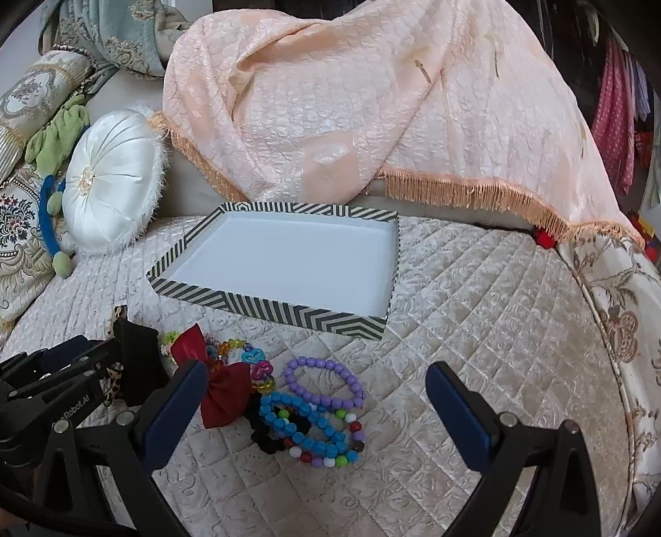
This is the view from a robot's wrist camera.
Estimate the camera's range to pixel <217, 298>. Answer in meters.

0.284 meters

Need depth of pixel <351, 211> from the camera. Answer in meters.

0.426 meters

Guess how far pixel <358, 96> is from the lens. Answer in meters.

0.389 meters

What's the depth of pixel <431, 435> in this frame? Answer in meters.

0.177 meters

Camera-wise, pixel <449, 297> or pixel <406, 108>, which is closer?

pixel <449, 297>

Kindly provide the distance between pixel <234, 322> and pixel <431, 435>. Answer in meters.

0.242 meters

